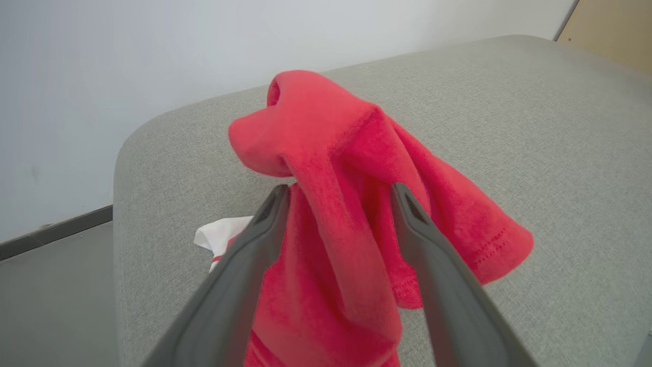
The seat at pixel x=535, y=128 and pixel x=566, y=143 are 3.8 centimetres apart.
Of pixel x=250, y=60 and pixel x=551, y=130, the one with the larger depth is pixel x=250, y=60.
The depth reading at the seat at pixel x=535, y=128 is 31.3 centimetres.
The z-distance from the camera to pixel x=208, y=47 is 50.0 centimetres.
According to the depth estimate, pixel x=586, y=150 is 28.9 centimetres from the camera.
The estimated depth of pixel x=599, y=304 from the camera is 18.4 centimetres.
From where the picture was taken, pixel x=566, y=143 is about 29.5 centimetres away.
